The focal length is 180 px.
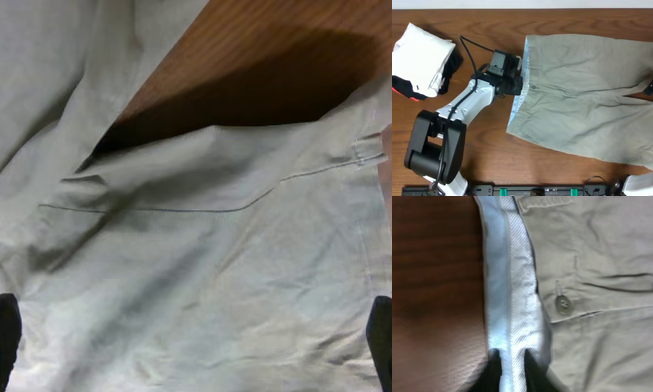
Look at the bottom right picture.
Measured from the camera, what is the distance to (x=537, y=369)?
2.65 inches

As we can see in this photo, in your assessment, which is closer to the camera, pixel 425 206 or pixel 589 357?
pixel 425 206

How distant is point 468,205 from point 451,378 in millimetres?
136

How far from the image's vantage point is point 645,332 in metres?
0.175

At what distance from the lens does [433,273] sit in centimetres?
12.8

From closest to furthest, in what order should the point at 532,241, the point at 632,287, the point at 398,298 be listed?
1. the point at 398,298
2. the point at 532,241
3. the point at 632,287

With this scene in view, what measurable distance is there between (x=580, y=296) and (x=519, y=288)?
58 mm

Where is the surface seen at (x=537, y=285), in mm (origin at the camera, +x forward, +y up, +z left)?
(148, 7, -12)

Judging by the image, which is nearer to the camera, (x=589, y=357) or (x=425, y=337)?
(x=425, y=337)

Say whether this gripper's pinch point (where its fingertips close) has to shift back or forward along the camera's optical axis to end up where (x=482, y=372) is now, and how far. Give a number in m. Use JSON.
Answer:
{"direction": "back", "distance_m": 0.030}

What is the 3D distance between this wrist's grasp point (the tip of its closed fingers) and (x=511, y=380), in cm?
4.9

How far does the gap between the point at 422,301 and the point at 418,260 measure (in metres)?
0.030

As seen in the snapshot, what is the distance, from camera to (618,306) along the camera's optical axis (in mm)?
171

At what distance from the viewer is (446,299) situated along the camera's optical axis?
0.429ft

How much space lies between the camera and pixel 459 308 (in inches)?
5.27

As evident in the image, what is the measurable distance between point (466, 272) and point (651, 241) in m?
0.191

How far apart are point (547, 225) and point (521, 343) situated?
100 mm

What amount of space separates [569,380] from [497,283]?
99mm

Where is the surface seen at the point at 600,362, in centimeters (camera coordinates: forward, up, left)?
(15.9, -6.0, -6.9)

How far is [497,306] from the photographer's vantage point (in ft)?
0.456

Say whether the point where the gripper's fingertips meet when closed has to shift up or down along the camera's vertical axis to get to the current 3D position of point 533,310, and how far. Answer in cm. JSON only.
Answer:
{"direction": "up", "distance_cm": 2.0}

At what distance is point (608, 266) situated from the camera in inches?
6.71

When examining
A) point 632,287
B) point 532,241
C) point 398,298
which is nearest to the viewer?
point 398,298

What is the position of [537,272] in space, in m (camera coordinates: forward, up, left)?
(0.148, 0.017, -0.013)

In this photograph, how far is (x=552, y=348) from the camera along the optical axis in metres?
0.145

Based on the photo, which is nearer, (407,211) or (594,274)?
(407,211)

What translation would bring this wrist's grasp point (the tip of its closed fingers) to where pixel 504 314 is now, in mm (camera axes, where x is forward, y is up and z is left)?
(44, 18, 8)
